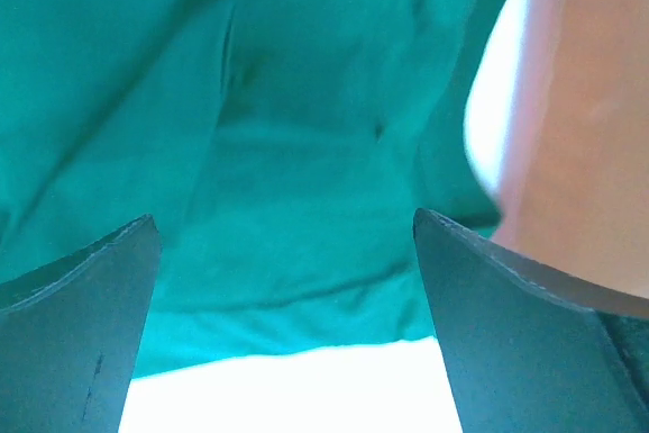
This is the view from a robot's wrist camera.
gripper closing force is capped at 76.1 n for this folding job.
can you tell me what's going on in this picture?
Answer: a gripper with two dark jaws is held over a teal cloth on a bright white surface, with a blurry brown object off to the right.
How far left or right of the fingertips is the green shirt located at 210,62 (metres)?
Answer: Left by 0.034 meters
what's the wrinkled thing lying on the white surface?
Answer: it's a piece of green fabric, possibly a shirt.
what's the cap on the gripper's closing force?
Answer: 76.1 n
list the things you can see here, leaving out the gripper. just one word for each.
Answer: cloth, surface, box
